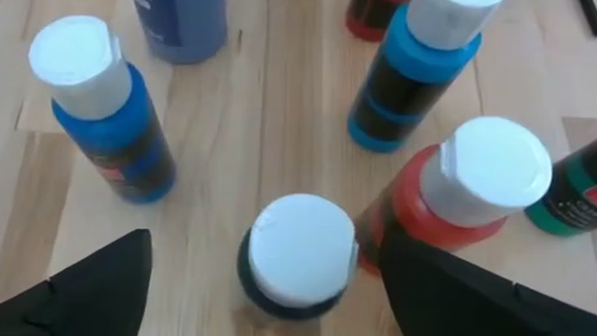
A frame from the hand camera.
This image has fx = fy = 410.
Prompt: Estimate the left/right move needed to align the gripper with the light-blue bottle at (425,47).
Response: Right: 2.3 inches

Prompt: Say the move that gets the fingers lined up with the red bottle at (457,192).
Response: Right: 1.9 inches, up: 0.5 inches

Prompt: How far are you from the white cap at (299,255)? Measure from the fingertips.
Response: 0.4 inches

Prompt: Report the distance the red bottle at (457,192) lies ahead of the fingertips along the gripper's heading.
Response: 0.2 inches

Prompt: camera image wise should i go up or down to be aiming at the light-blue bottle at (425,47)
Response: Up

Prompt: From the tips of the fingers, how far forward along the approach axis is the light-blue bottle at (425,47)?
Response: 2.3 inches

